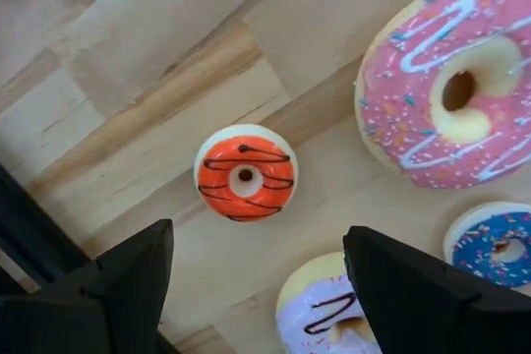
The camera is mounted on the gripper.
Input: Rotating the picture 90 degrees counterclockwise, which would sit farther right, the pink donut located at <451, 93> or the tiny orange-red donut located at <245, 177>?
Output: The tiny orange-red donut
Input: Should the operator aim the camera further right or left to frame the pink donut located at <451, 93> in the middle?
Output: Right
Input: If the camera image were flipped horizontally, on which side of the tiny orange-red donut located at <245, 177> would the pink donut located at <451, 93> appear, right or left?
Output: Left
